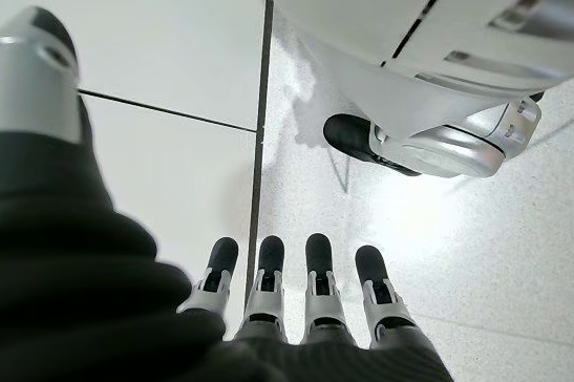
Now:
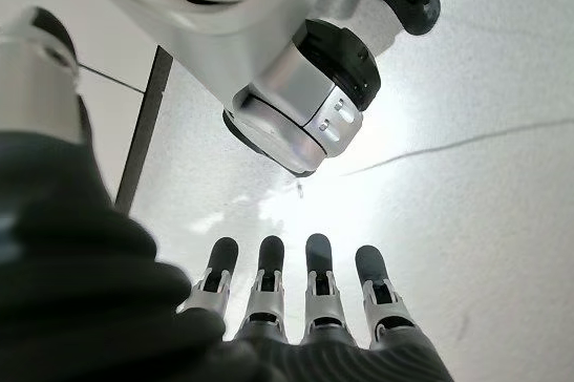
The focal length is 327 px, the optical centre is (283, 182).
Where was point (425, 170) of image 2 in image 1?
[557, 139]
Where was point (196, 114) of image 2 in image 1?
[298, 139]
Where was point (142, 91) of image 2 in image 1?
[253, 130]
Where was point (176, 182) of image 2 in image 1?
[293, 204]
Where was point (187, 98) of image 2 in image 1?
[287, 126]
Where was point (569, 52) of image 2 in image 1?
out of view
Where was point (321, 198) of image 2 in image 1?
[440, 193]
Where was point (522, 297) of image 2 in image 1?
out of view
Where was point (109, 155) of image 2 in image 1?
[238, 193]
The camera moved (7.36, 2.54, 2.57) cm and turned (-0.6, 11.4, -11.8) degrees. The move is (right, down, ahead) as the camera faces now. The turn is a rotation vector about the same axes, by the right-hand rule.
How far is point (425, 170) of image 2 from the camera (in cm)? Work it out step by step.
Match in image 1: (557, 139)
Lens distortion: too large to triangulate
Depth by eye: about 57.2 cm
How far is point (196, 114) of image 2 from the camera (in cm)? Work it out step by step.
Match in image 1: (298, 139)
Lens distortion: small
Without the rotation = (298, 139) rotated by (0.6, -11.4, 11.8) degrees = (242, 132)
Shift in x = 242 - 196 = 46 px
Pixels from centre = 242 - 283 = -41 px
Depth = (focal length * move right - pixels from centre * move ahead) / shift = (327 * 7.36 - (-41) * 2.57) / 46 = (2406.72 - (-105.37)) / 46 = 2512.09 / 46 = 54.6 cm
